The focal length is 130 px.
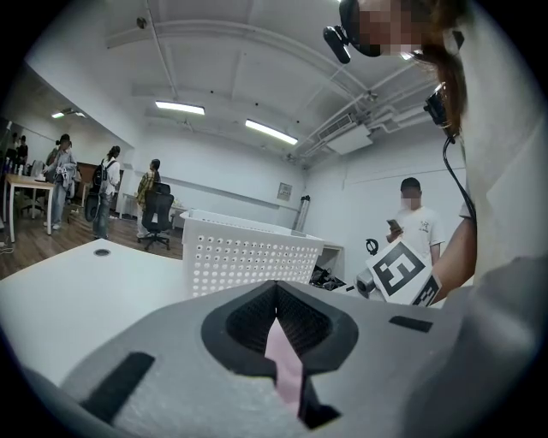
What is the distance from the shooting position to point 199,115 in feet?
9.488

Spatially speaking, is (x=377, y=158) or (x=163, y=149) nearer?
(x=377, y=158)

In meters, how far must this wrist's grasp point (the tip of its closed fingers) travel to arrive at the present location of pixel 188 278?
0.212

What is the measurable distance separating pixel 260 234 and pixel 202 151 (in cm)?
463.1

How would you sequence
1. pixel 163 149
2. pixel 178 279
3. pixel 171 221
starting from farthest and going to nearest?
1. pixel 163 149
2. pixel 171 221
3. pixel 178 279

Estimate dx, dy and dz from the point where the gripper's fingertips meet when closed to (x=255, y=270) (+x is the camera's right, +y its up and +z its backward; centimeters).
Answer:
(-5.0, -6.1, -16.2)

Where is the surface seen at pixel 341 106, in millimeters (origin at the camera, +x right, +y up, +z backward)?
(1411, 2389, -2043)

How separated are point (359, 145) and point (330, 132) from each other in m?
0.679

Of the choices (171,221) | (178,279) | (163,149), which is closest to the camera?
(178,279)

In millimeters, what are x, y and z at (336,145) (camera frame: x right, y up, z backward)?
(1433, 1710, -2619)

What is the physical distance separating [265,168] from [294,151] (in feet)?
3.806

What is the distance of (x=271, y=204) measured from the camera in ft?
14.988

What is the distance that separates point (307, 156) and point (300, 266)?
13.987 feet

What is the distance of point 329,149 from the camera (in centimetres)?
345.0

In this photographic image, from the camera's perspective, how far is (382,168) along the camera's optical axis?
2.054m

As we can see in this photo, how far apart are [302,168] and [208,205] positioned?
3.692m

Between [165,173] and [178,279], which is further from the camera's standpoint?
[165,173]

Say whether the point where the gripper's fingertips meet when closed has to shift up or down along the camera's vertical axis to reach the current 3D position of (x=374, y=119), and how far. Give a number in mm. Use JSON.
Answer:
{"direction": "up", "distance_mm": 1848}

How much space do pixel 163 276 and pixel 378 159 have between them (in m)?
3.451

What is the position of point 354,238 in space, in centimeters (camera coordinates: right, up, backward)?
(168.7, -40.6, -245.2)

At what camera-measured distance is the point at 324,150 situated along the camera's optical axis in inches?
141.28

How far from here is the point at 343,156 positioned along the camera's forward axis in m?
3.140

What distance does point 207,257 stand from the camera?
22.4 cm

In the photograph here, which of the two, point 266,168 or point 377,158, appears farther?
point 266,168

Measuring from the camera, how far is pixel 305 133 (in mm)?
3216

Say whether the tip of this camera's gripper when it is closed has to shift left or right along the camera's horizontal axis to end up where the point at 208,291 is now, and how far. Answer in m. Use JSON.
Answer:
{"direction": "left", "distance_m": 0.146}

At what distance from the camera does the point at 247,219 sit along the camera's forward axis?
4.365m
